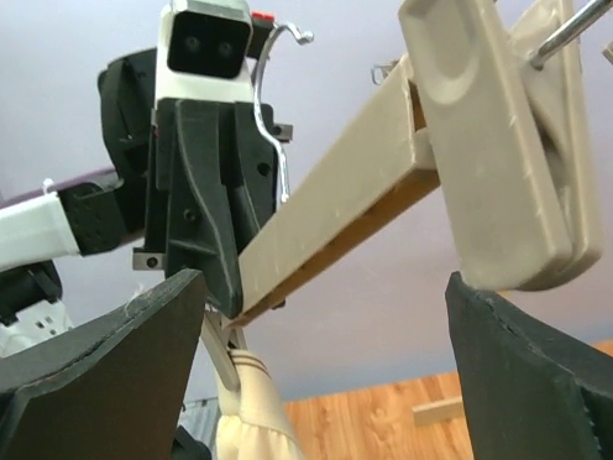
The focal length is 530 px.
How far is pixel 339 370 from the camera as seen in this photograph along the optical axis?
2.814 feet

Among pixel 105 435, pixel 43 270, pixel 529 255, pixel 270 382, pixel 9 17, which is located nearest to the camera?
pixel 529 255

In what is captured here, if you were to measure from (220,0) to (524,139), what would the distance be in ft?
0.827

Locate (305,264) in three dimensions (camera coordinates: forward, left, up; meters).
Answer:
(0.162, 0.000, -0.010)

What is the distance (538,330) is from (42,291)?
0.563 m

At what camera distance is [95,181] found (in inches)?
15.91

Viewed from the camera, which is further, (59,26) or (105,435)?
(59,26)

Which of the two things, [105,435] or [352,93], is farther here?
[352,93]

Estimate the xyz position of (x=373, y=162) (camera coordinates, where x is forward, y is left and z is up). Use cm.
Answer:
(11.8, -1.5, 1.5)

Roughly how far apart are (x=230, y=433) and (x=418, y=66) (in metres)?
0.237

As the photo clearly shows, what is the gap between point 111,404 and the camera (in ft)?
0.314

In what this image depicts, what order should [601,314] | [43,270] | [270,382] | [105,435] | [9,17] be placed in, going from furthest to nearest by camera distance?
1. [601,314]
2. [9,17]
3. [43,270]
4. [270,382]
5. [105,435]

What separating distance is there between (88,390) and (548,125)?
0.273ft

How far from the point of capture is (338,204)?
0.137 metres

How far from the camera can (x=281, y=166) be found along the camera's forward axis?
0.966 feet

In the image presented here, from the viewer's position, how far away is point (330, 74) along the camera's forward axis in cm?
73.9

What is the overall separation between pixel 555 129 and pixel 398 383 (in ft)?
2.621

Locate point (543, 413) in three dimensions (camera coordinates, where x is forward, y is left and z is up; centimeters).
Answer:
(7.7, -3.5, -2.7)

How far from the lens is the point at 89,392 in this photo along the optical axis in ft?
0.290

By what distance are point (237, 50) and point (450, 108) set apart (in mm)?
230

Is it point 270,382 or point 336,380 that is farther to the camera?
point 336,380

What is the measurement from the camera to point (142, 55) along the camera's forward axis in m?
0.347

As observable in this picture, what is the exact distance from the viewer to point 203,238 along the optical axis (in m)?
0.270
